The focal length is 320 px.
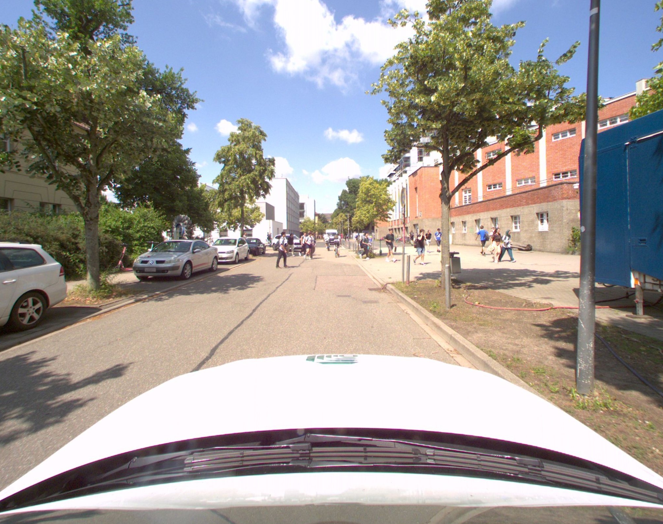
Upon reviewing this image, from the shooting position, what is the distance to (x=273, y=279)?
462 inches

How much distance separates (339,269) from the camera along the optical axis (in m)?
14.9

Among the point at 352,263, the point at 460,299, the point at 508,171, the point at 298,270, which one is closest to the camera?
the point at 460,299

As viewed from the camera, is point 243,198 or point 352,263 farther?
point 243,198

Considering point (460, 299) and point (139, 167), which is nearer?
point (460, 299)

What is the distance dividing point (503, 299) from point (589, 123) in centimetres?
448

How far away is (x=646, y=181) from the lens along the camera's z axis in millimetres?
4618

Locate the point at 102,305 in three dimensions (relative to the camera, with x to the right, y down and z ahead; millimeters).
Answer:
(-5128, 948, 7163)

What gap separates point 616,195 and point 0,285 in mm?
9729

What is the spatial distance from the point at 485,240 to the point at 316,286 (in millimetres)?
13895

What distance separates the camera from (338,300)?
7.92 m

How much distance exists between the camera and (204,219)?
28.3 m

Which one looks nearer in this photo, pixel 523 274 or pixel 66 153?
pixel 66 153

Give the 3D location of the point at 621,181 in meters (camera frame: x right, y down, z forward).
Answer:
(4.59, -1.26, 4.99)

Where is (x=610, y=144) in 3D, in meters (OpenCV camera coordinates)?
(4.61, -1.93, 5.17)

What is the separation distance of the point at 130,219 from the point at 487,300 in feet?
53.1

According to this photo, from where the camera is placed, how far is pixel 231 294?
340 inches

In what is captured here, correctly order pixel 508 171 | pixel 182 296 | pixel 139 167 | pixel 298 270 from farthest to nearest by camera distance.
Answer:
pixel 508 171, pixel 298 270, pixel 139 167, pixel 182 296

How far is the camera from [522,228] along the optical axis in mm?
22718

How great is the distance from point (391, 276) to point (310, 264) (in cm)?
638

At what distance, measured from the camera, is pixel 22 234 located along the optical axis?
32.6 ft

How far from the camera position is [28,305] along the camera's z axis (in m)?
5.35

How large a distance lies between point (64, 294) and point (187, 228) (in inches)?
788
